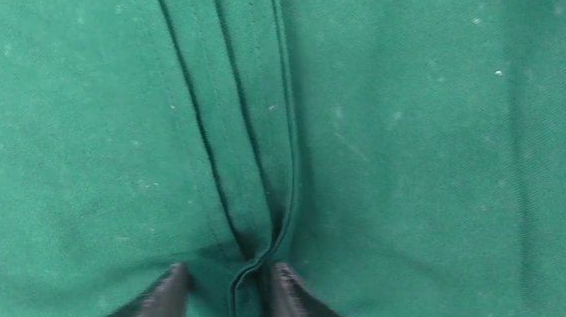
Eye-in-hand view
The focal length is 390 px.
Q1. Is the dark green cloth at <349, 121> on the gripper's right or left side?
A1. right

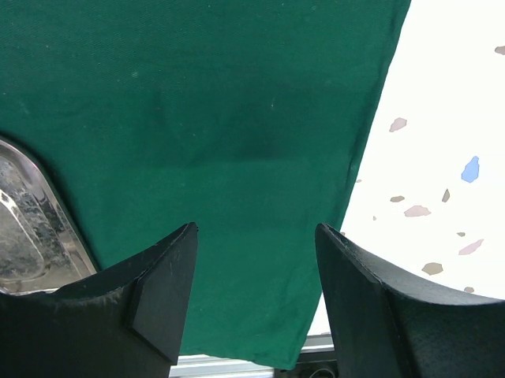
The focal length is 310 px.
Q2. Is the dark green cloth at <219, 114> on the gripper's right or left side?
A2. left

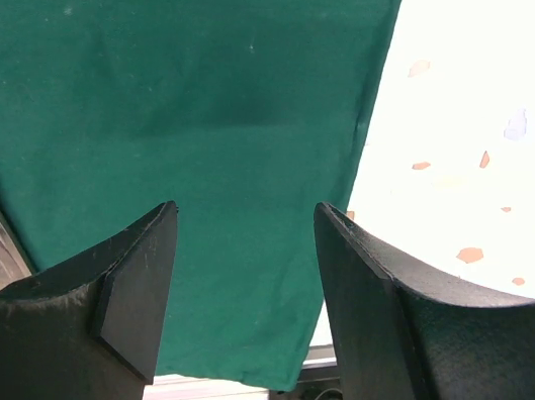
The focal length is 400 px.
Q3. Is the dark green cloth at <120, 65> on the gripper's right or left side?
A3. left

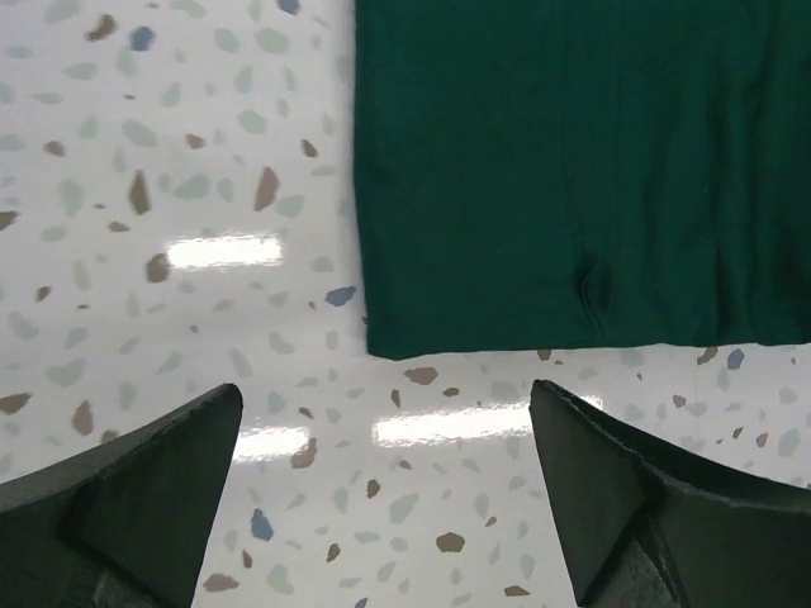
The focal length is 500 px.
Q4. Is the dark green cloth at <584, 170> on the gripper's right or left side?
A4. right

